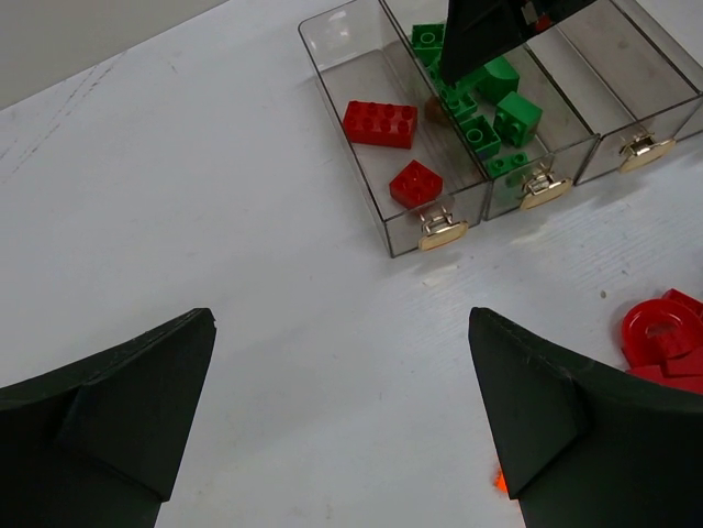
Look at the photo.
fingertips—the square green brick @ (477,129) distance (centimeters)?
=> That's about 28 centimeters.
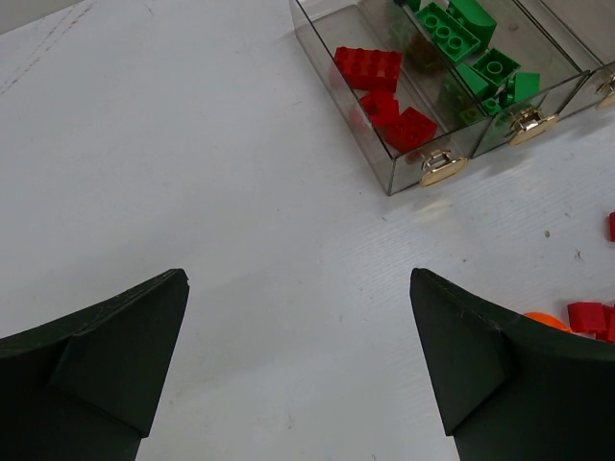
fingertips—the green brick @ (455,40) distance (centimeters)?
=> That's about 31 centimeters.
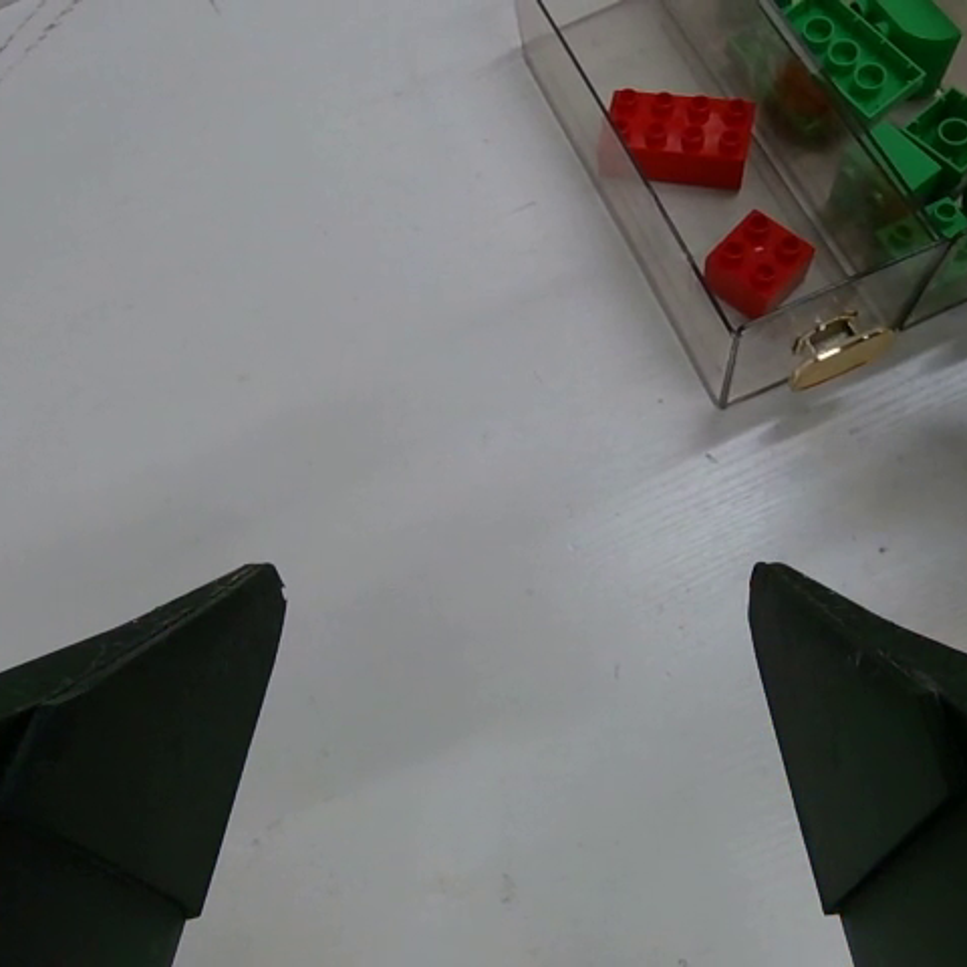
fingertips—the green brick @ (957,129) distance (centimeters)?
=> That's about 30 centimeters.
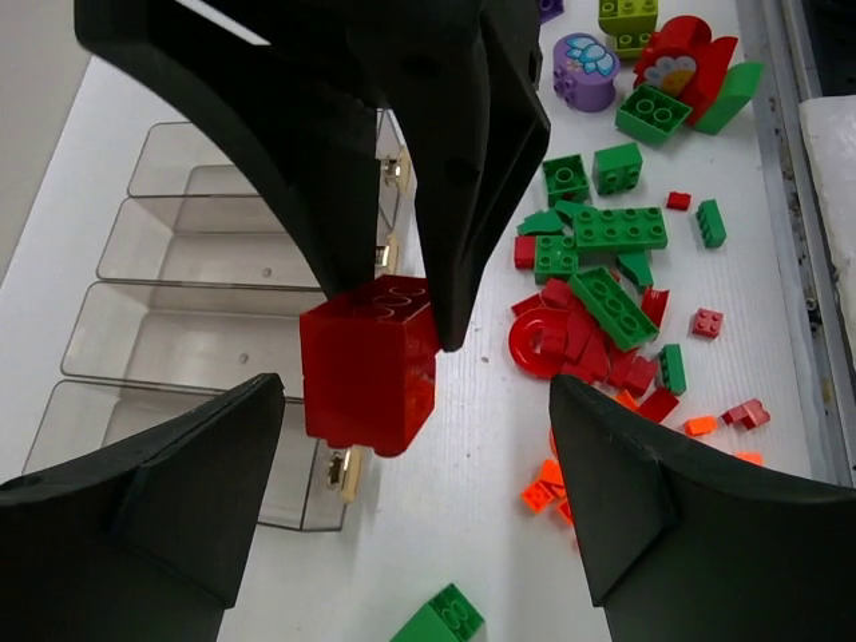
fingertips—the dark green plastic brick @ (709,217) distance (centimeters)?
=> That's about 32 centimeters.
